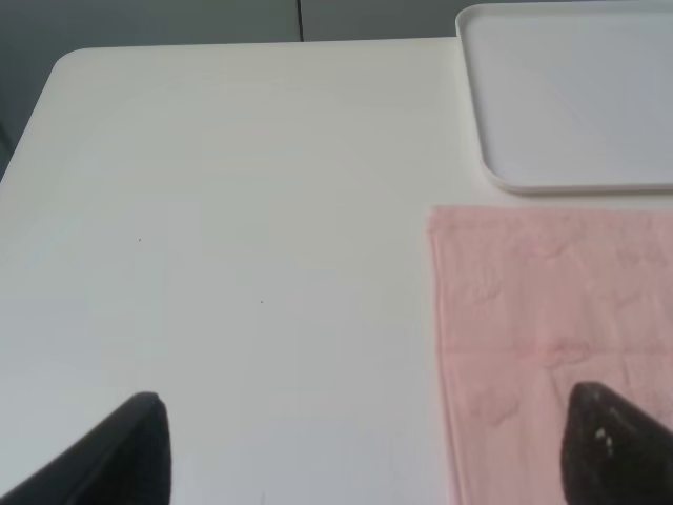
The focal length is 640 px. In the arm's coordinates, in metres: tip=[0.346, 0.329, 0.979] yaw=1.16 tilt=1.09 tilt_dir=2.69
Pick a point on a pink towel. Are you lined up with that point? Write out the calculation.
Pink towel: at (548, 338)
Spot straight below the gripper: below the picture
Offset right in the picture ≈ 0.148 m
Offset up in the picture ≈ 0.167 m
Picture right, in the arm's axes = (cos(yaw), sin(yaw)) = (cos(1.16), sin(1.16)) = (0.399, 0.917)
Picture up, in the arm's axes = (-sin(yaw), cos(yaw)) = (-0.917, 0.399)
Move = offset right × picture right + offset up × picture up = 0.148 × (0.399, 0.917) + 0.167 × (-0.917, 0.399) = (-0.094, 0.202) m
Target = tip + move = (0.346, 0.329) + (-0.094, 0.202) = (0.252, 0.531) m
Distance to move = √((-0.094)² + 0.202²) = 0.223 m
Lined up (within 0.02 m)? 0.223 ≥ 0.02, so no
